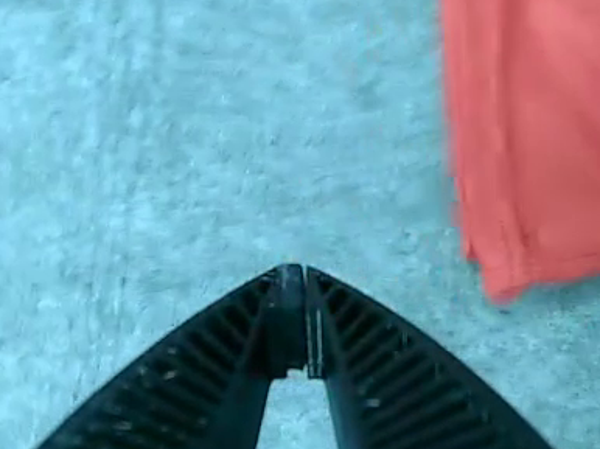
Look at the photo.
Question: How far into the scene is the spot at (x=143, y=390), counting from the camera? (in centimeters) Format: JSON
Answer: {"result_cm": 10}

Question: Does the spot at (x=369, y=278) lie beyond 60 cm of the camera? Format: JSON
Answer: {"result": false}

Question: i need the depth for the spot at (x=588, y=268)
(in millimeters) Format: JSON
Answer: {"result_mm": 228}

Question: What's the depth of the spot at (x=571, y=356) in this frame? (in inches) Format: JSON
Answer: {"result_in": 10}

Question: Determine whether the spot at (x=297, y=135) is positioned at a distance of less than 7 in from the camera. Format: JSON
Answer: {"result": false}

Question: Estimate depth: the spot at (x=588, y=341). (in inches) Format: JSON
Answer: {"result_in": 10}

